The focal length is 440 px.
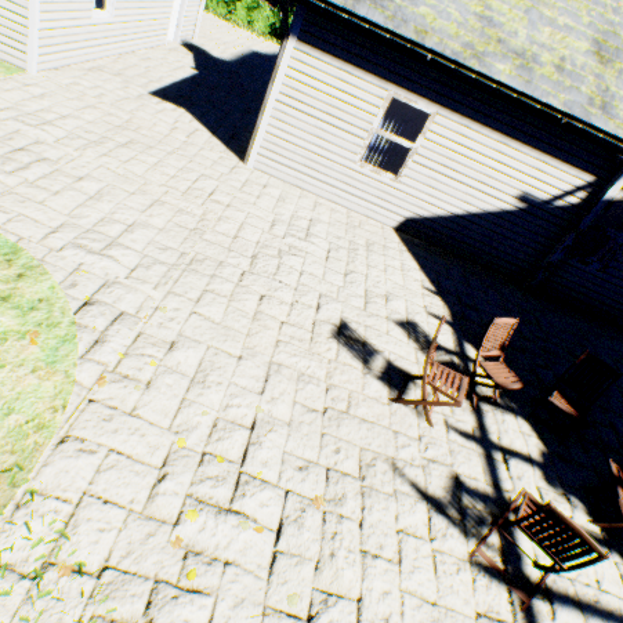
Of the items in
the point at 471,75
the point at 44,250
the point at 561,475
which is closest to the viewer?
the point at 44,250

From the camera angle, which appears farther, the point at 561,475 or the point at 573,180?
the point at 573,180

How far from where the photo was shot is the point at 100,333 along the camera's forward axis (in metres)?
4.65

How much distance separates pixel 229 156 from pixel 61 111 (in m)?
3.30

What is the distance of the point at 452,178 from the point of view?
9.02 metres

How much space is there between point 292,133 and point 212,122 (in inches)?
112

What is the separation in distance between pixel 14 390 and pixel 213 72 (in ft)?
43.6

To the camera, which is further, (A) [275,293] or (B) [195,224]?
(B) [195,224]

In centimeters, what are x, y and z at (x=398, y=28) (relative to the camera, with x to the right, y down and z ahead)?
(151, -497, 737)

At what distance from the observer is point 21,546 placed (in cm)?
313

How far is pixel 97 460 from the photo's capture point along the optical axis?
3.74 metres

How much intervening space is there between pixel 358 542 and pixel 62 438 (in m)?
2.72

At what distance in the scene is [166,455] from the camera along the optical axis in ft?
13.2

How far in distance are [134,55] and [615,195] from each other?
12.7m

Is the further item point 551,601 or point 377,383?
point 377,383

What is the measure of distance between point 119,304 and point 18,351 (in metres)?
1.16

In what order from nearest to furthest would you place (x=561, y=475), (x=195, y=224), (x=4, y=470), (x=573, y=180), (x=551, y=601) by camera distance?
(x=4, y=470) < (x=551, y=601) < (x=561, y=475) < (x=195, y=224) < (x=573, y=180)

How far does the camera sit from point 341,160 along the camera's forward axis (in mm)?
9047

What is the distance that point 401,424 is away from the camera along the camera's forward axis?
5449 mm

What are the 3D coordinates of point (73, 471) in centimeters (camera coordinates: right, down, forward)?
(-191, 127, 360)

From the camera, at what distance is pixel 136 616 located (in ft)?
10.3

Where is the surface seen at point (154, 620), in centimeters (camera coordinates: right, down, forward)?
(-107, 208, 315)

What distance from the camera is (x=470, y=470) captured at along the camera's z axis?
17.6 ft
